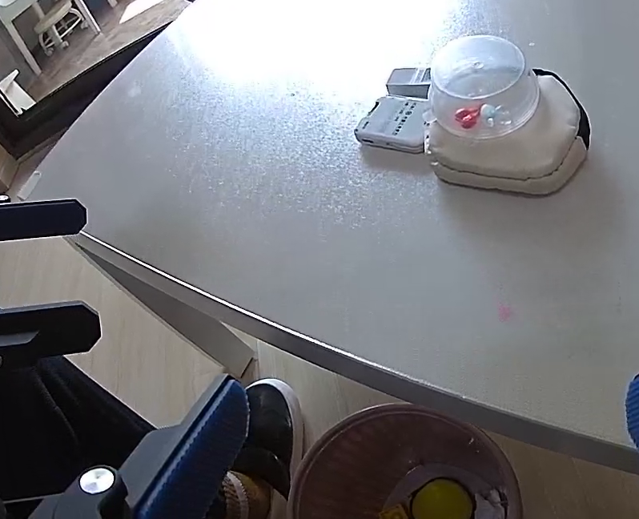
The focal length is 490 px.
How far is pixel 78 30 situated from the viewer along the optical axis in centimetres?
238.5

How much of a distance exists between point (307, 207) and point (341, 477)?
13.09 inches

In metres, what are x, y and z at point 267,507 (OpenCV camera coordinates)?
(-0.078, 0.302, 0.554)

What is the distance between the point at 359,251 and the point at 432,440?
1.157 feet

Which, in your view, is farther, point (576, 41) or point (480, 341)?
point (576, 41)

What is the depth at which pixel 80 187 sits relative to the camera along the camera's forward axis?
40.1 cm

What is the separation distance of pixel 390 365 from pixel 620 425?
0.324 feet

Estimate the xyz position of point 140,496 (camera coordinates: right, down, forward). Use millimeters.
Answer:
(-34, 41, 76)

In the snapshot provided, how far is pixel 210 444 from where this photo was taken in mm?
98

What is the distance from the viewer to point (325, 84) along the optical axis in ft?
1.119

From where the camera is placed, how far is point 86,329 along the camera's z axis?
15.2cm

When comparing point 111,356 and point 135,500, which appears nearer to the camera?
point 135,500

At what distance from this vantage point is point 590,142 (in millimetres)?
228

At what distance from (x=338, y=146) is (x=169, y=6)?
2.045 metres

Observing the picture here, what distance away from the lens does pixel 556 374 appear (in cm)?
17.5

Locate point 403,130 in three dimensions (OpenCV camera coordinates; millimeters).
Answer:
(46, -73, 271)

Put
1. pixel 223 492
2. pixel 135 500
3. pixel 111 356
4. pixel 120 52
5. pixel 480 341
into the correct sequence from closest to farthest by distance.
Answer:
pixel 135 500 → pixel 480 341 → pixel 223 492 → pixel 111 356 → pixel 120 52

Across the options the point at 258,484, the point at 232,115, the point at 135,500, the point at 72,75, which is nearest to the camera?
the point at 135,500

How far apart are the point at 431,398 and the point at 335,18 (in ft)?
1.102

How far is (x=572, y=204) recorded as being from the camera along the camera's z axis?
213 mm

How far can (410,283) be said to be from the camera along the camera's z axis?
0.225 meters

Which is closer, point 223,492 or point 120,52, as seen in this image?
point 223,492

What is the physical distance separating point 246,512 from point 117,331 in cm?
55.3
